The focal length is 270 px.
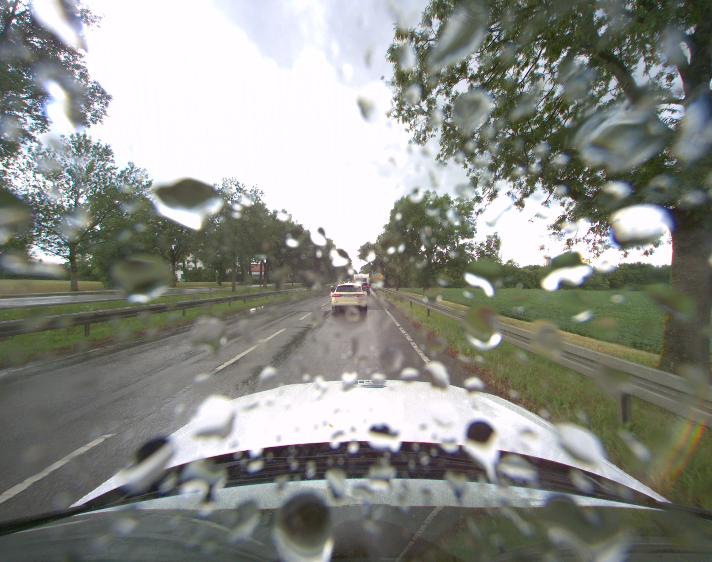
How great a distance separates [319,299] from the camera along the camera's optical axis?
73.8ft

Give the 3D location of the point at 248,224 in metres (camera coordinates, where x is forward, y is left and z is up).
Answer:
(30.45, 12.87, 6.21)

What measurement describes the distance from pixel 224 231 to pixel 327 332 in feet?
84.2

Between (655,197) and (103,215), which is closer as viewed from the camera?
(655,197)

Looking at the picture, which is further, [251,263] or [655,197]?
[251,263]

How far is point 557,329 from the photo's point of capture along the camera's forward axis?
15068mm

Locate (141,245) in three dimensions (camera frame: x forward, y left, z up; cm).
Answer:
(3092, 2544, 388)

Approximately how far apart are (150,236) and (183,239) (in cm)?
326

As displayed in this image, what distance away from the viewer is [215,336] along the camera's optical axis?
752 cm

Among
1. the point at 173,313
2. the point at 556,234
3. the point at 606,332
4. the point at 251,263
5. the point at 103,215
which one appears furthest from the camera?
the point at 251,263

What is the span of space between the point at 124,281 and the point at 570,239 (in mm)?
38415

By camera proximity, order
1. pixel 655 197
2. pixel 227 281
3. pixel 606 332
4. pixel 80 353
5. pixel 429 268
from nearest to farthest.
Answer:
pixel 655 197 < pixel 80 353 < pixel 606 332 < pixel 429 268 < pixel 227 281

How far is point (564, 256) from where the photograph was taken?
366 inches

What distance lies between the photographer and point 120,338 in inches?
286

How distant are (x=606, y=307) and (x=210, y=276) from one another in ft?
271

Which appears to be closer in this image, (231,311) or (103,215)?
(231,311)

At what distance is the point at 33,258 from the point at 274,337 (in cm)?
9950

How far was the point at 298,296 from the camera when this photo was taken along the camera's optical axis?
91.0ft

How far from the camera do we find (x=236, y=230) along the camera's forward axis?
29.9 meters

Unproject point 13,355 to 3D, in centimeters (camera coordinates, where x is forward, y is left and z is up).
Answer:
(545, 710, -154)

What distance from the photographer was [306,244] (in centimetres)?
5130

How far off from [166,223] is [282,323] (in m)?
33.7

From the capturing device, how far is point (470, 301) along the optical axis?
31.8 m
